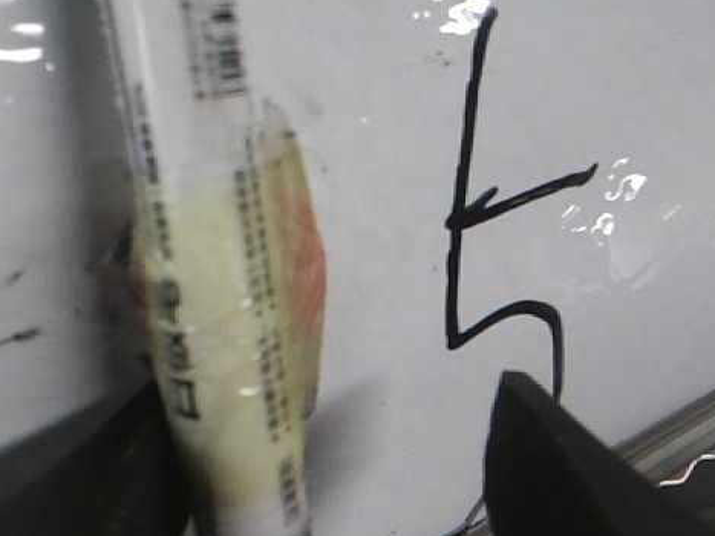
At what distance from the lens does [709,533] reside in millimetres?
76

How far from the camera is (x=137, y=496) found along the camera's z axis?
89 mm

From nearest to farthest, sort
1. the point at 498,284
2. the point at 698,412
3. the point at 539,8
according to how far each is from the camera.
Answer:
the point at 539,8, the point at 498,284, the point at 698,412

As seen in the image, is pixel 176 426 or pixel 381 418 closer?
pixel 176 426

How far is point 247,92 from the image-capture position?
8.4 centimetres

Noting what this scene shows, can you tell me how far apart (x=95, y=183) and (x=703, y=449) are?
22.0cm

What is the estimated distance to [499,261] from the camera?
0.16m

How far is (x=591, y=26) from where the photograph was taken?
143mm

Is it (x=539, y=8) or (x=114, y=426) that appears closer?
(x=114, y=426)

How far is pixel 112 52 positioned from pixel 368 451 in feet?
0.32

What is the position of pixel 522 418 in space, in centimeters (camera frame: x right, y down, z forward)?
(2.1, 1.9, 9.9)

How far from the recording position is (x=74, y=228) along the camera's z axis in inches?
3.70

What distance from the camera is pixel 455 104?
5.10 inches

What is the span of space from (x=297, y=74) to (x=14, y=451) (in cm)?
6.4

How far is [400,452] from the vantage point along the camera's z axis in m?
0.16

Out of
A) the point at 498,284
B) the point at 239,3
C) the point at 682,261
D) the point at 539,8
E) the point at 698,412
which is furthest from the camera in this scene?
the point at 698,412

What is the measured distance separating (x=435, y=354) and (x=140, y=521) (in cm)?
7.6

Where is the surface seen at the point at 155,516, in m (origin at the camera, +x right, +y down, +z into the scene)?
(-0.025, 0.031, 0.096)

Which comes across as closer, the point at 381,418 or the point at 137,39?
the point at 137,39

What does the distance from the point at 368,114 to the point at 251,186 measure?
0.04m

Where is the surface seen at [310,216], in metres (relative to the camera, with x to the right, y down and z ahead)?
(-0.007, -0.008, 0.113)

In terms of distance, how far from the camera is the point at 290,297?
96 mm
